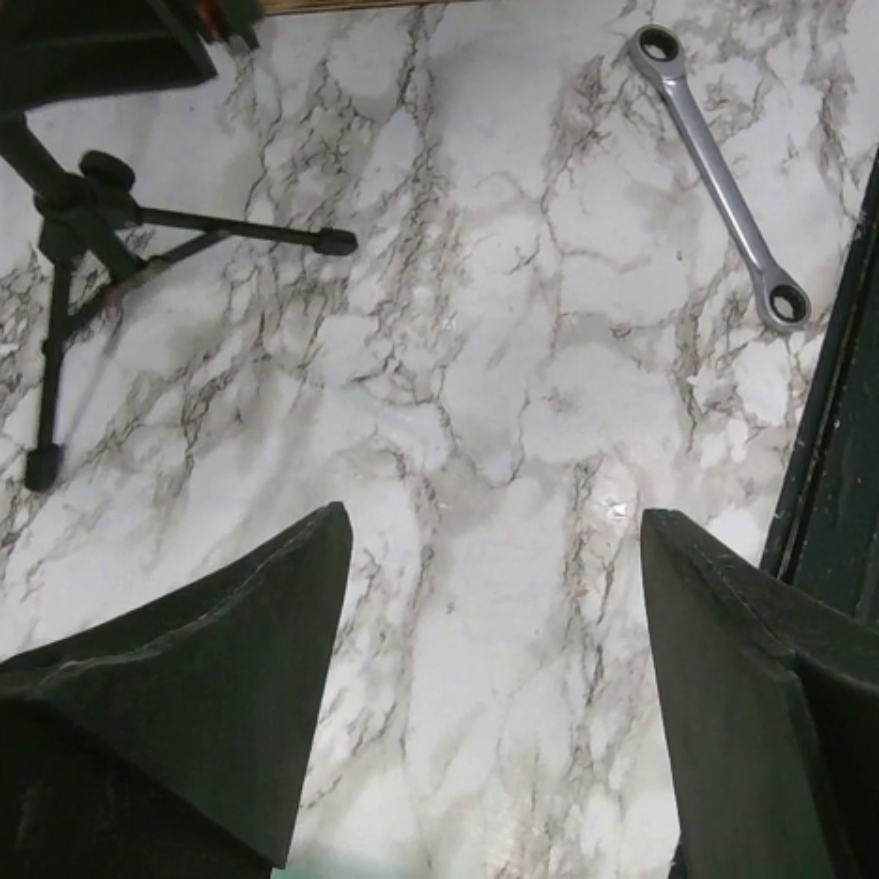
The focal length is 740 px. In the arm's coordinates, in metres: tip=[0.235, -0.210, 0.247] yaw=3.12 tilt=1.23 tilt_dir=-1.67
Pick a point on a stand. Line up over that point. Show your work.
Stand: at (83, 207)
Going straight down, the gripper lands at: (422, 632)
Offset right in the image ≈ -0.152 m
Offset up in the image ≈ 0.158 m
Image right, in the arm's axes = (cos(yaw), sin(yaw)) = (cos(3.12), sin(3.12)) = (-1.000, 0.022)
Image up, in the arm's axes = (-sin(yaw), cos(yaw)) = (-0.022, -1.000)
Move = offset right × image right + offset up × image up = -0.152 × (-1.000, 0.022) + 0.158 × (-0.022, -1.000) = (0.149, -0.161) m
New position = tip + move = (0.235, -0.210) + (0.149, -0.161) = (0.384, -0.371) m
Distance to move = √(0.149² + (-0.161)²) = 0.219 m
Lined up to begin with (within 0.02 m)? 0.219 ≥ 0.02, so no
